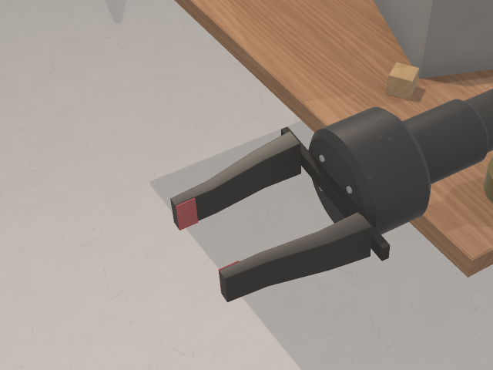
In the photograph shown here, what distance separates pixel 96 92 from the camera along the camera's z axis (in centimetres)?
219.9

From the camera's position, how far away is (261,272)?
0.590 m

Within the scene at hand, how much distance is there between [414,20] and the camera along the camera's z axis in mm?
1200

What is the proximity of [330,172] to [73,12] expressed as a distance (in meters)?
1.916

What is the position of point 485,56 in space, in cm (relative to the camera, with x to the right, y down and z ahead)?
(30.5, -16.3, 121.2)

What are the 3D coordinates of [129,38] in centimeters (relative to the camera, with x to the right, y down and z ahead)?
(-29.1, -36.2, 235.8)

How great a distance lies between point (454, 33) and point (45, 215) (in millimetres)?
1012

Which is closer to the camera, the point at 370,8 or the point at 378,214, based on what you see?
the point at 378,214

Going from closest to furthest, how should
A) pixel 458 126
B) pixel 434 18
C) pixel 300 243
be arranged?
pixel 300 243 < pixel 458 126 < pixel 434 18

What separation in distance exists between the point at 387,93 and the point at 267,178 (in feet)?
1.843

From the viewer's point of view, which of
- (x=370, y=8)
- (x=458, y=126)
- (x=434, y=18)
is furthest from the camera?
(x=370, y=8)

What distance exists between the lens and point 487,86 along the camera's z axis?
120.2 centimetres

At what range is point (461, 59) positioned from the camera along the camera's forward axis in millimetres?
1206

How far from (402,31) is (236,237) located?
72.4 centimetres

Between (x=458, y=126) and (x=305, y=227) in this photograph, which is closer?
(x=458, y=126)

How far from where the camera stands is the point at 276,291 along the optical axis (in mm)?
1767

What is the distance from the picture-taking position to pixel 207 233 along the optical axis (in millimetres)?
1874

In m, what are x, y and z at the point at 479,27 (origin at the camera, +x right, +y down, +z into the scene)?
(0.288, -0.195, 1.177)

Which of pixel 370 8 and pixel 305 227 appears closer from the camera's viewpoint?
pixel 370 8

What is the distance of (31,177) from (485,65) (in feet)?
3.548

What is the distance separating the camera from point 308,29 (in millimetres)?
1289

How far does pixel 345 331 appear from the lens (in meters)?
1.702

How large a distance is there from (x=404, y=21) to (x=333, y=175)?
2.130 ft
